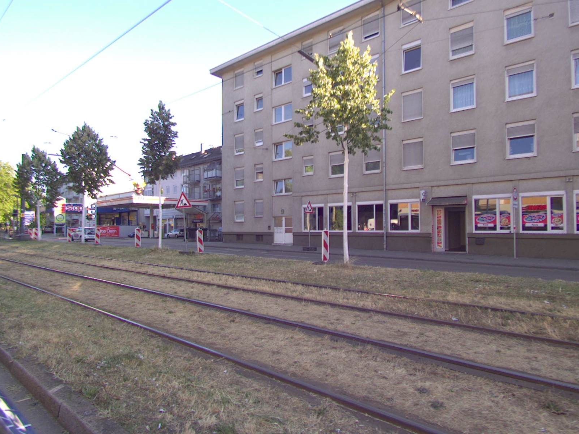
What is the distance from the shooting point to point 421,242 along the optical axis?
65.8 ft

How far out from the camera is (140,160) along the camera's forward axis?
706 inches

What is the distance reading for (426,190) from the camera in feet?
64.9

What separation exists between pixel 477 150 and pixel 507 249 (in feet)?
16.2

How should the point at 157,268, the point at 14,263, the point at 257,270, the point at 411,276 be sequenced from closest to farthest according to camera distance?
the point at 411,276 < the point at 257,270 < the point at 157,268 < the point at 14,263

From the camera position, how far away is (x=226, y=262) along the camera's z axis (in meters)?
14.0

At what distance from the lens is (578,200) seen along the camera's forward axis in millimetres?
15953

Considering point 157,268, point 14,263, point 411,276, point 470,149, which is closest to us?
point 411,276

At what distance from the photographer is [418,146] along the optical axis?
20263 millimetres

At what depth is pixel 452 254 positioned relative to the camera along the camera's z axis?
60.2 ft

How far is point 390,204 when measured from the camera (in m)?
21.3

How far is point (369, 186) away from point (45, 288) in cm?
1757

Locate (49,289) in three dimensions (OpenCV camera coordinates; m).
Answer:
(-5.49, 1.62, 8.13)

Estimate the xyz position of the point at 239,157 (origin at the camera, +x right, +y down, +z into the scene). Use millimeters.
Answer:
(-4103, -4772, 29414)

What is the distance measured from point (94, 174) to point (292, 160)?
13878 millimetres

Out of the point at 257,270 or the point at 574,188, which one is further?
the point at 574,188

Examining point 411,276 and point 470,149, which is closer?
point 411,276

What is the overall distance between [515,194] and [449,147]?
393cm

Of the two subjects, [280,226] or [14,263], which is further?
[280,226]

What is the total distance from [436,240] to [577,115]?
807 centimetres

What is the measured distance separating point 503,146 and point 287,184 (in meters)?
14.8

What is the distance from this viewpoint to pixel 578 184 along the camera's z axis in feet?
52.0

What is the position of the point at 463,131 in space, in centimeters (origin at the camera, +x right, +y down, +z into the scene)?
(894, -429, 1883)
